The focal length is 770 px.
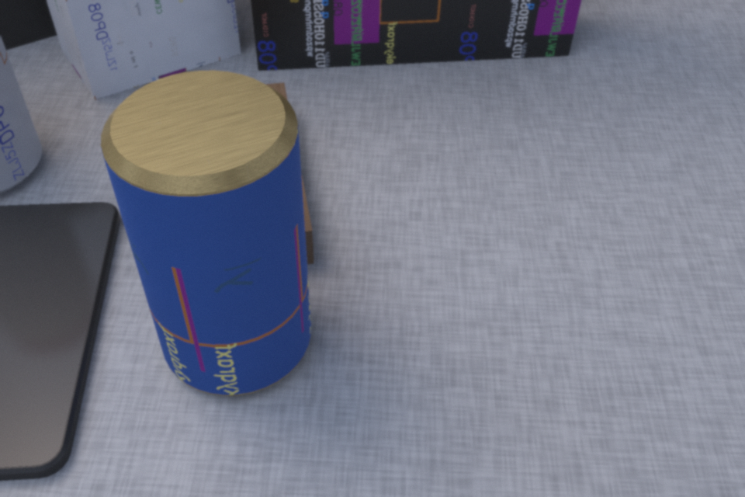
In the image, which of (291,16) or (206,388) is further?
(291,16)

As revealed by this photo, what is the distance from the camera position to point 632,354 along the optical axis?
34.5 cm

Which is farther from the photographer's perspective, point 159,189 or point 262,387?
point 262,387

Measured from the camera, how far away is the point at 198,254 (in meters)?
0.259

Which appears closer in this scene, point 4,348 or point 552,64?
point 4,348

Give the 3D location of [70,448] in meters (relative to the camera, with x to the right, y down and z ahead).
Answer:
(-0.120, 0.079, 0.305)

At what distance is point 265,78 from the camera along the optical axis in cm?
48.9

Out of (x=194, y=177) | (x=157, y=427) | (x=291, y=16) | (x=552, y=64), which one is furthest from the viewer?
(x=552, y=64)

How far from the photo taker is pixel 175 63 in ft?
1.585

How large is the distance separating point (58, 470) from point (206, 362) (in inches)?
2.75

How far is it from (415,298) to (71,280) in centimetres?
16.1

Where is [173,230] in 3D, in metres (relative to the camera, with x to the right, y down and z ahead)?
(-0.065, -0.006, 0.252)

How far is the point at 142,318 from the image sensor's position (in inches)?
13.95

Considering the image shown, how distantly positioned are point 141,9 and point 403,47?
0.527 feet

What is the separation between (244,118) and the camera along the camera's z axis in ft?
0.852

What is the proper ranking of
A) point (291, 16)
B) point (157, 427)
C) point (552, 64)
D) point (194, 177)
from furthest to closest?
1. point (552, 64)
2. point (291, 16)
3. point (157, 427)
4. point (194, 177)

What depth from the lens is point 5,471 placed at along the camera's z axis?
0.293m

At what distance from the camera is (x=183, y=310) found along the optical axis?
0.283m

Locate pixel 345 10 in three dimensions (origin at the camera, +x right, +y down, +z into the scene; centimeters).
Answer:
(-1.6, -14.5, 46.9)

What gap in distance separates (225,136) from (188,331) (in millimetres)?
82

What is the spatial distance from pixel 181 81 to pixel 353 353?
140mm

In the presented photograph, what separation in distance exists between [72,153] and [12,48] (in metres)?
0.126

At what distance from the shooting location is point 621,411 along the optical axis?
0.325 metres
